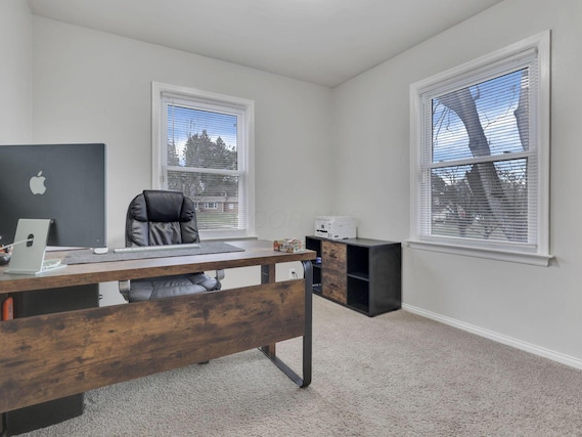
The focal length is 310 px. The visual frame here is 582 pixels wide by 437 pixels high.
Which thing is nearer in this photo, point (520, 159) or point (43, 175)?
point (43, 175)

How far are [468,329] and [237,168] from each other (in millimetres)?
2793

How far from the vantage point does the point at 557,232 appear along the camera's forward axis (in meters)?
2.11

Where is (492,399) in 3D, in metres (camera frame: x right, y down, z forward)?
(1.13, 1.01, 1.71)

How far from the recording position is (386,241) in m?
3.38

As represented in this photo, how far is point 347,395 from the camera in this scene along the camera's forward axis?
1.77 metres

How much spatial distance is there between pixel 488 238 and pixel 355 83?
238 centimetres

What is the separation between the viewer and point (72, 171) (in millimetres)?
1265

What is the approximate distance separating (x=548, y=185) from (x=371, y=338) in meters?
1.72

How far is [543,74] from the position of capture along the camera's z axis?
2143 mm

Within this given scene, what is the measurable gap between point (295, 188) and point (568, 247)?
2.66 meters

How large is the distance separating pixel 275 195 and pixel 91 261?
244 cm

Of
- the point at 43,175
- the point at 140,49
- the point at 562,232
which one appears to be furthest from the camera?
the point at 140,49

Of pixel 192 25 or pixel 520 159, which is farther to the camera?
pixel 192 25

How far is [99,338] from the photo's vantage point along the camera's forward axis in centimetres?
136

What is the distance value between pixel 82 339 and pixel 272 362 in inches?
48.6

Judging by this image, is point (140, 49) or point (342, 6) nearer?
point (342, 6)

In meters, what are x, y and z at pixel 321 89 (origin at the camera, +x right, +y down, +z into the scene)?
(0.41, -1.72, 4.11)

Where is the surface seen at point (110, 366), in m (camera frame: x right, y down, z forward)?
(-0.80, 0.66, 1.39)

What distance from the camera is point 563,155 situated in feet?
6.81

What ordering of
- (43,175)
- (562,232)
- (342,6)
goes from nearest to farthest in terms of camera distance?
(43,175)
(562,232)
(342,6)

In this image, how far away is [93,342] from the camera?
135cm

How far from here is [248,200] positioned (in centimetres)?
358
